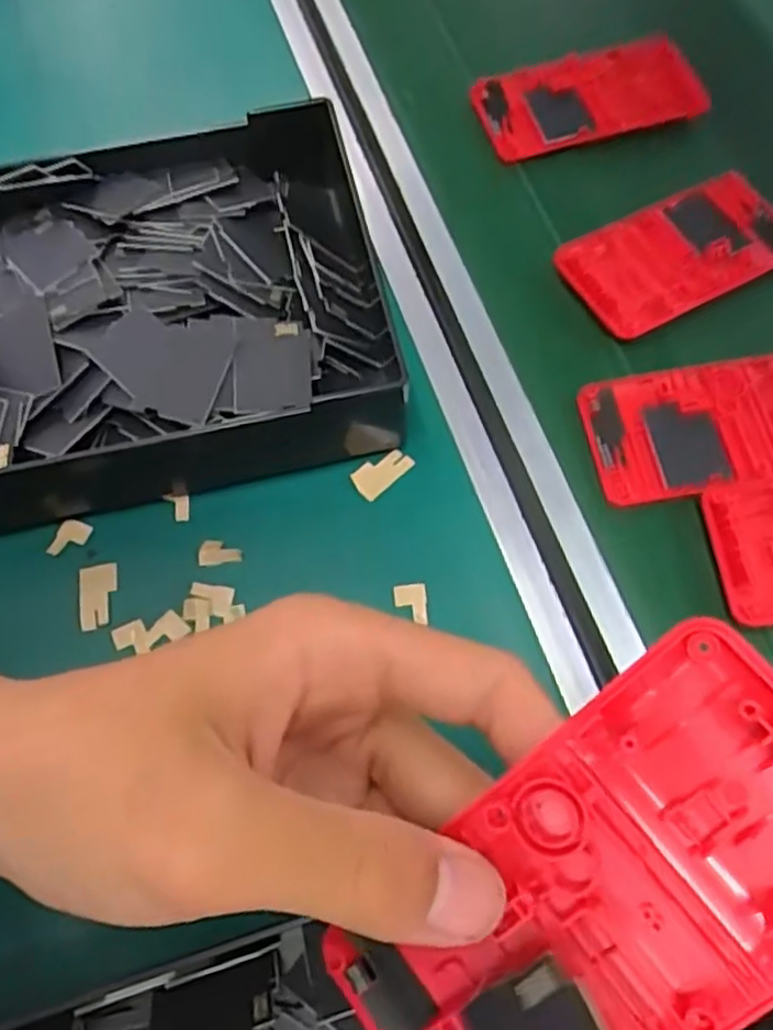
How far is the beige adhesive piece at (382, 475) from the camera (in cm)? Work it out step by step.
Edge pixels: (359, 494), (409, 456)
True size ≈ 2.8 cm
Size in the image = √((409 - 359)² + (494 - 456)²) = 63 px
Focal length ≈ 760 px
Depth = focal length × true size / size in the image = 760 × 2.8 / 63 = 33.8 cm
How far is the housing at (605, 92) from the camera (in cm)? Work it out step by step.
Edge pixels: (480, 123), (694, 69)
True size ≈ 12.6 cm
Size in the image = √((694 - 480)² + (123 - 69)²) = 221 px
Depth = focal length × true size / size in the image = 760 × 12.6 / 221 = 43.3 cm
